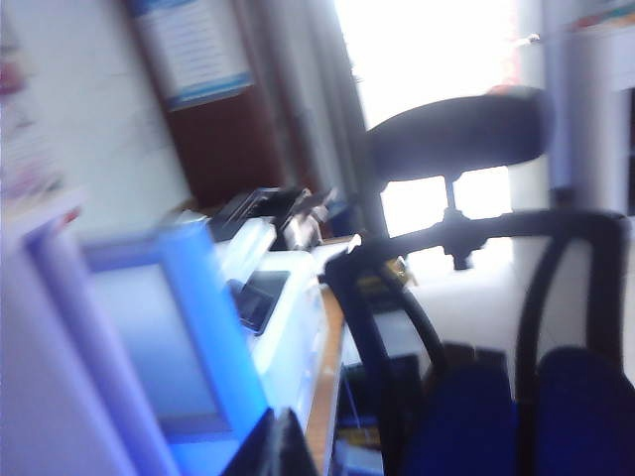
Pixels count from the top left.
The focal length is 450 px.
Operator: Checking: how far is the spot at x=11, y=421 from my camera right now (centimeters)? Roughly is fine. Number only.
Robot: 46
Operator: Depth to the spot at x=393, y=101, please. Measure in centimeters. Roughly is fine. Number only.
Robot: 285
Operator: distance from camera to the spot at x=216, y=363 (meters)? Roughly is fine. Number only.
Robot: 0.57
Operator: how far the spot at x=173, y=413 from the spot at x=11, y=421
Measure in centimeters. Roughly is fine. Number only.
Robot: 19
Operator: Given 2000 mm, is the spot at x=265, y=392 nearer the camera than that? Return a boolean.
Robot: true
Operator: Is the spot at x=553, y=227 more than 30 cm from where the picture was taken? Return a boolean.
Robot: true
